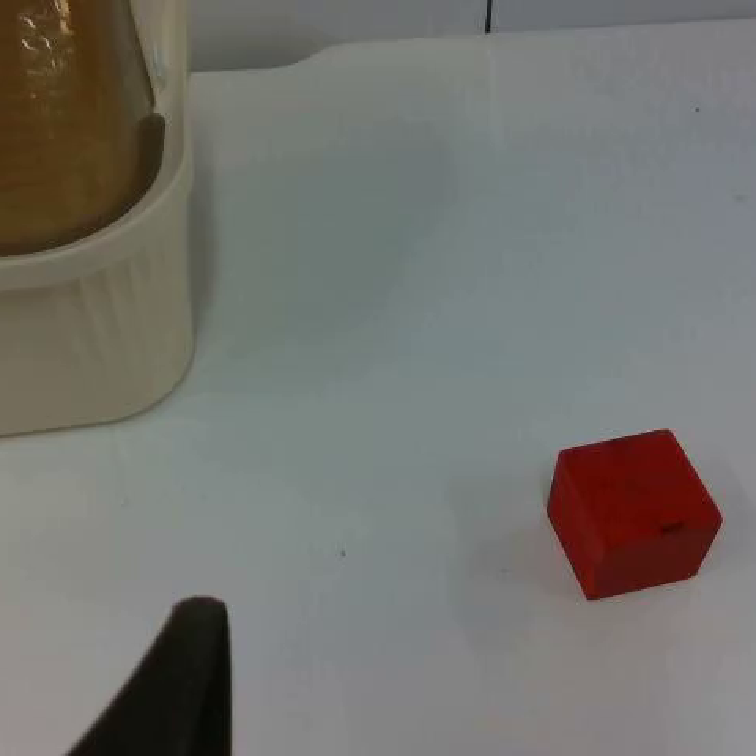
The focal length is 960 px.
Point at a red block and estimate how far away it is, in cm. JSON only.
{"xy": [635, 515], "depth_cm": 39.2}
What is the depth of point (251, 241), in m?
0.60
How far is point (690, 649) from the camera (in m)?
0.40
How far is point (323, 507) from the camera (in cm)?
46.5
